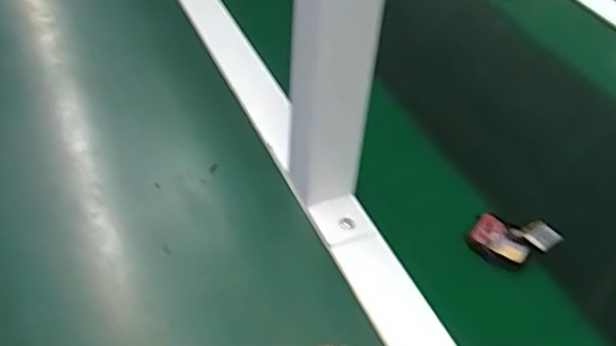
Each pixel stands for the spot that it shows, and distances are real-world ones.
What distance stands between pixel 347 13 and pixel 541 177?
0.46 metres

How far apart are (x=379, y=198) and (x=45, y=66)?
39.4 cm

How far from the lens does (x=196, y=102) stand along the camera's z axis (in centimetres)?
80.2

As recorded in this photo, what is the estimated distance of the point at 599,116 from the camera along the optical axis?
28.20 inches

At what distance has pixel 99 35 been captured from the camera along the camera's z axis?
725mm

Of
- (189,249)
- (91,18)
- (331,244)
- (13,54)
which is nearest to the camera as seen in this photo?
(331,244)

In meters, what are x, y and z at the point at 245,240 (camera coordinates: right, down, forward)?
(-0.050, 0.055, 0.508)

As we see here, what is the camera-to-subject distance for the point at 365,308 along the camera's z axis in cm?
47.1

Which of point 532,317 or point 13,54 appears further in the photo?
point 532,317

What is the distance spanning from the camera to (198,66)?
783 mm

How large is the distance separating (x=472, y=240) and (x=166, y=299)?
0.25m

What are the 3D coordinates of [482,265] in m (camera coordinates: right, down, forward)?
(0.220, 0.116, 0.796)

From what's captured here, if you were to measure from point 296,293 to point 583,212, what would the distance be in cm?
42.1

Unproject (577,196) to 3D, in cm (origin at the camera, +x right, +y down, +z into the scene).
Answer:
(32.0, 2.8, 75.0)

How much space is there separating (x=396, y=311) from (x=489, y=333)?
40.8cm

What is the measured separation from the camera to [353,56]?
390 mm

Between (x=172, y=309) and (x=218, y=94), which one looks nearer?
(x=172, y=309)

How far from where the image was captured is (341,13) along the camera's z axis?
1.169 feet

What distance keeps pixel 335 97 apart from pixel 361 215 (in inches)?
3.98

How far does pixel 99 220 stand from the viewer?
1.487 ft

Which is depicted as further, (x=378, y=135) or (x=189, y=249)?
(x=378, y=135)

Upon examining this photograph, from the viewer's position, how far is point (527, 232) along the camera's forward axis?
454mm

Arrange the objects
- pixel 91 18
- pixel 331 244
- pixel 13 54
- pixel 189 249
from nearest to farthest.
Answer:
pixel 331 244 → pixel 189 249 → pixel 13 54 → pixel 91 18
